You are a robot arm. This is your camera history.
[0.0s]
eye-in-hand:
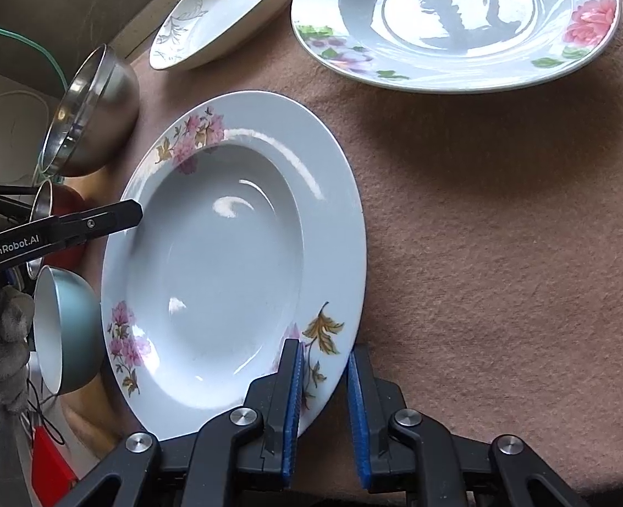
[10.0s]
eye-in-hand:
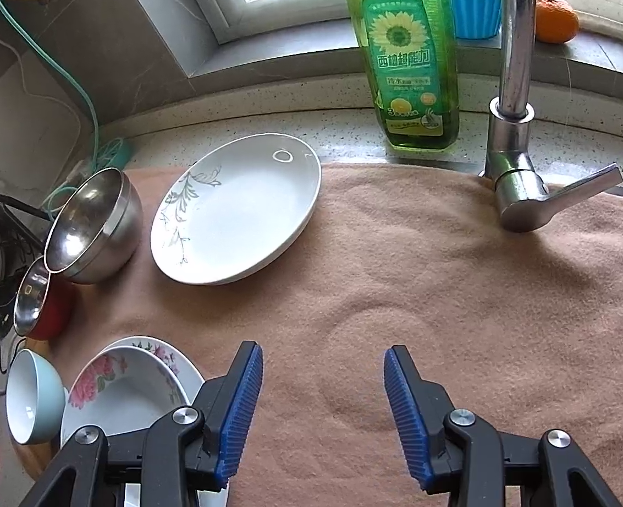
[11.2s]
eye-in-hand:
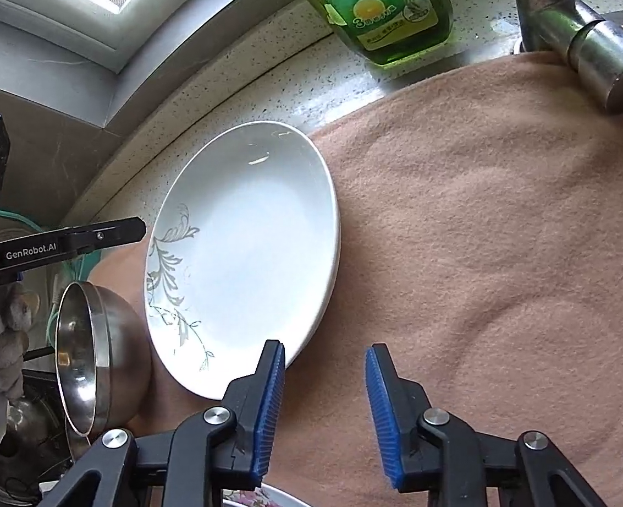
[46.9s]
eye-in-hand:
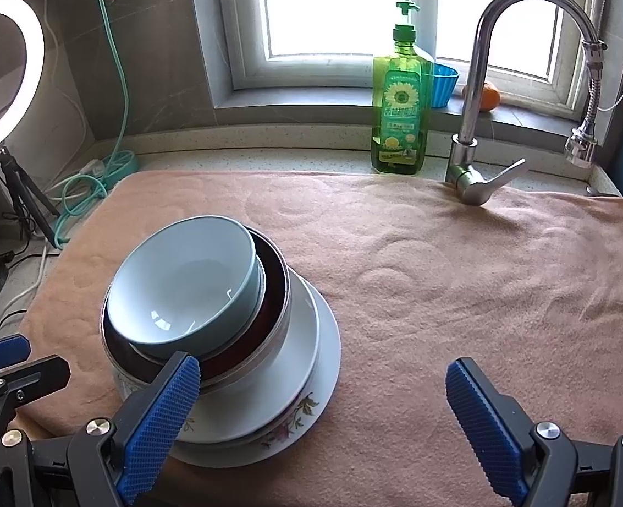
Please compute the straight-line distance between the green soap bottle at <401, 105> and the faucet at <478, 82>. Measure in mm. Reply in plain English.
The real-world distance between the green soap bottle at <401, 105> and the faucet at <478, 82> is approximately 129 mm.
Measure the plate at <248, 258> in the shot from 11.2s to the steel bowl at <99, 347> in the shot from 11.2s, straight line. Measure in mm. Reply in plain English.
The direct distance between the plate at <248, 258> in the shot from 11.2s and the steel bowl at <99, 347> in the shot from 11.2s works out to 134 mm.
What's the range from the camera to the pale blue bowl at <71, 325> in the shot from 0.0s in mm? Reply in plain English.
Seen from the camera, the pale blue bowl at <71, 325> in the shot from 0.0s lies at a depth of 196 mm.
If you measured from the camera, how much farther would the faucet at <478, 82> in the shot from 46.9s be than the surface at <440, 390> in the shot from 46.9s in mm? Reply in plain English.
Along the viewing axis, the faucet at <478, 82> in the shot from 46.9s lies beyond the surface at <440, 390> in the shot from 46.9s by 91 mm.
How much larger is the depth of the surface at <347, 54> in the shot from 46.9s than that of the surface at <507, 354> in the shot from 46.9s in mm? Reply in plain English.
The additional distance from the camera to the surface at <347, 54> in the shot from 46.9s, beyond the surface at <507, 354> in the shot from 46.9s, is 340 mm.
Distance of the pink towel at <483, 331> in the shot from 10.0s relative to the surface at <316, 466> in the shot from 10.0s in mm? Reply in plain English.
A straight line from the surface at <316, 466> in the shot from 10.0s to the pink towel at <483, 331> in the shot from 10.0s would be 145 mm long.
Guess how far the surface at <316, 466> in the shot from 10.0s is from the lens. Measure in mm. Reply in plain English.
The range from the camera to the surface at <316, 466> in the shot from 10.0s is 195 mm.
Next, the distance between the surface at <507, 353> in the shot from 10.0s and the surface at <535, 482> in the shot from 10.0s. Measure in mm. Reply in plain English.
The estimated distance from the surface at <535, 482> in the shot from 10.0s to the surface at <507, 353> in the shot from 10.0s is 152 mm.
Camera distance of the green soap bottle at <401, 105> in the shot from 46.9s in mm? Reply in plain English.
The green soap bottle at <401, 105> in the shot from 46.9s appears at a camera distance of 454 mm.
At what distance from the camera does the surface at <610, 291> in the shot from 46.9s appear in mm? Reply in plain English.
The distance between the lens and the surface at <610, 291> in the shot from 46.9s is 298 mm.
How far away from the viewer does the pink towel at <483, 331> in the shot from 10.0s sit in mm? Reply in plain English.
The camera is separated from the pink towel at <483, 331> in the shot from 10.0s by 203 mm.
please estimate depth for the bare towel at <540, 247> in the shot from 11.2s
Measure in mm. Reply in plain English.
The distance between the lens and the bare towel at <540, 247> in the shot from 11.2s is 128 mm.
